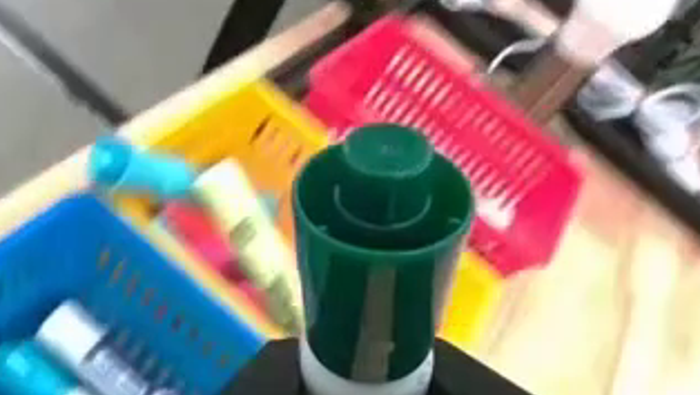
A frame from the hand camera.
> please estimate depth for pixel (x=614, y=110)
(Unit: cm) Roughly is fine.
62 centimeters
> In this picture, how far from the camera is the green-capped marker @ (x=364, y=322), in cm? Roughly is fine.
8 centimeters
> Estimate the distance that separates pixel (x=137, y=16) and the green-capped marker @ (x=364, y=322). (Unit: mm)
1915 millimeters
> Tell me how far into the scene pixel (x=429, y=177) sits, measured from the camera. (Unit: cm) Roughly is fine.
7 centimeters
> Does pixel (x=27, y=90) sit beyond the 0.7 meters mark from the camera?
yes
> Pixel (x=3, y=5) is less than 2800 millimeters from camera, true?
yes
